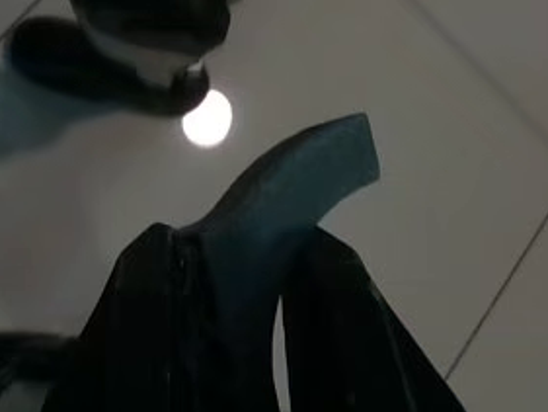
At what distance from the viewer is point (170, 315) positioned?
0.084m

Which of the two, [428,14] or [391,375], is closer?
[391,375]

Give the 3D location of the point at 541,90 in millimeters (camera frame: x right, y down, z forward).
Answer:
(280, -124, 894)

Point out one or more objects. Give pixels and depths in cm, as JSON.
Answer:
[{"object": "curved grey scrap", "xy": [293, 198], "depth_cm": 10.5}]

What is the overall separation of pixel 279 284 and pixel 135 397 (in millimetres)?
32

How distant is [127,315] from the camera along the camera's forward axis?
0.083 meters

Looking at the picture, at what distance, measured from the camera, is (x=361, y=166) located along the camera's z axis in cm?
11.3

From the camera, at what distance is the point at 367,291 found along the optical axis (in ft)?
0.304

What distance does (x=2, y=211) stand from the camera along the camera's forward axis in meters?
0.629

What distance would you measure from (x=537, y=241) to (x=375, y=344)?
0.823 m

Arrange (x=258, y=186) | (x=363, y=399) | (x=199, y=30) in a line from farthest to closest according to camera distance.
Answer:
(x=199, y=30)
(x=258, y=186)
(x=363, y=399)

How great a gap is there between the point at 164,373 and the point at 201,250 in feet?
0.072

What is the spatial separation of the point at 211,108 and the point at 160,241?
62.8cm

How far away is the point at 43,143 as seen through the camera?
647 millimetres

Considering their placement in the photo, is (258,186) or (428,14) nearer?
(258,186)

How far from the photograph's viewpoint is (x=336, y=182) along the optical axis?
0.110 metres

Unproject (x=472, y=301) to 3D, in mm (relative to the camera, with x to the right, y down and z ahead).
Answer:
(190, 91, 830)

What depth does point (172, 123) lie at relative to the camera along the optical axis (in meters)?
0.695
